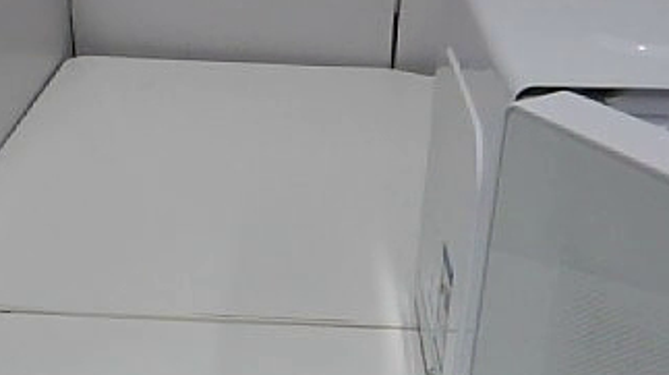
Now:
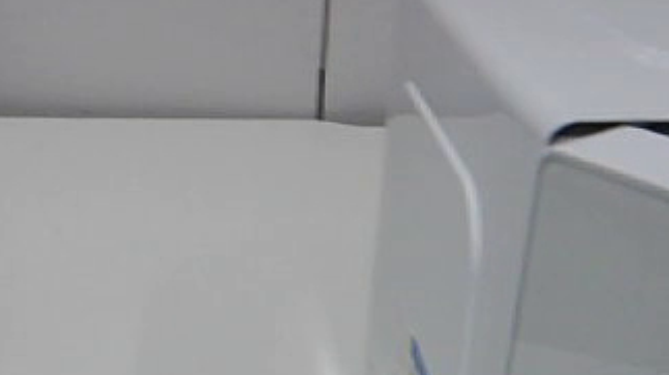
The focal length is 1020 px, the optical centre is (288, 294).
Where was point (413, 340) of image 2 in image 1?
[444, 245]
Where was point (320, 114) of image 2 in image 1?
[392, 63]
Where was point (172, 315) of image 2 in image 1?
[260, 228]
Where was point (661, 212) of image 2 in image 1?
[576, 146]
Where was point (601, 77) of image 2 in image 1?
[565, 55]
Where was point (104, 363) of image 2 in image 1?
[205, 262]
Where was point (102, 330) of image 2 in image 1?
[203, 237]
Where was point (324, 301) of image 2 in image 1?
[384, 221]
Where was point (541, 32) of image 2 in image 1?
[537, 18]
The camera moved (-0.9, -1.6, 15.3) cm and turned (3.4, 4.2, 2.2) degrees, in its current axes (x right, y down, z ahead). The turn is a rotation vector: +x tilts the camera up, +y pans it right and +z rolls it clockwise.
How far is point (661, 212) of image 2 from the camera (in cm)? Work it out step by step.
Match in image 1: (576, 146)
Lens distortion: small
Without the rotation = (576, 146) rotated by (-3.4, -4.2, -2.2) degrees = (490, 200)
Parallax in x = 490 - 661 = -171 px
Pixels from centre = 490 - 288 = 202 px
Depth = (focal length * move right - pixels from centre * move ahead) / parallax = (1020 * (-0.9) - 202 * 15.3) / (-171) = (-918 - 3090.6) / (-171) = -4008.6 / (-171) = 23.4 cm
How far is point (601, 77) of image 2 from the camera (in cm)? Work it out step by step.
Match in image 1: (565, 55)
Lens distortion: small
Without the rotation = (565, 55) rotated by (-3.4, -4.2, -2.2) degrees = (475, 113)
Parallax in x = 475 - 601 = -126 px
Pixels from centre = 475 - 288 = 187 px
Depth = (focal length * move right - pixels from centre * move ahead) / parallax = (1020 * (-0.9) - 187 * 15.3) / (-126) = (-918 - 2861.1) / (-126) = -3779.1 / (-126) = 30.0 cm
